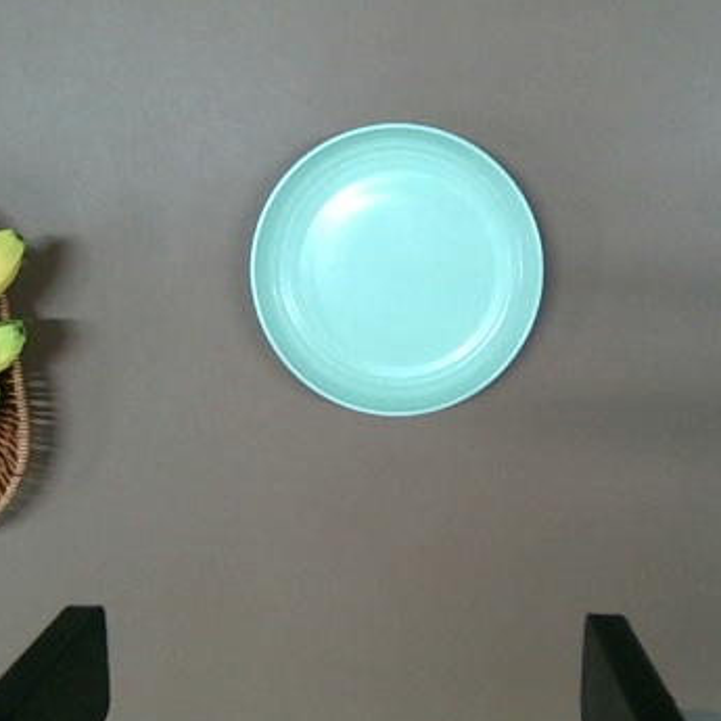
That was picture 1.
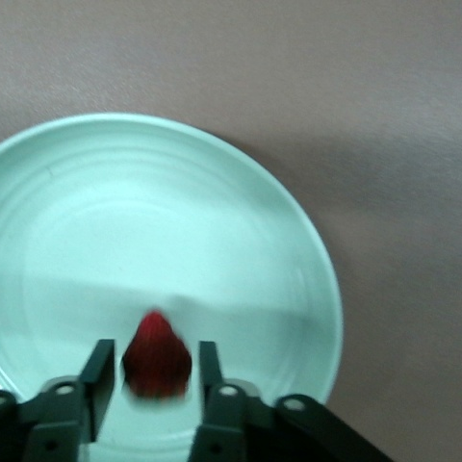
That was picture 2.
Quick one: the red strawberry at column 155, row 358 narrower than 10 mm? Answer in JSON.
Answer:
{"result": false}
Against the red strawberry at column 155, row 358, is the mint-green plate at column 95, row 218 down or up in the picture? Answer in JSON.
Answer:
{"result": "up"}
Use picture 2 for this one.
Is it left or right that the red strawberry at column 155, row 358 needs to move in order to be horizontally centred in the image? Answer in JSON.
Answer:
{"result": "right"}
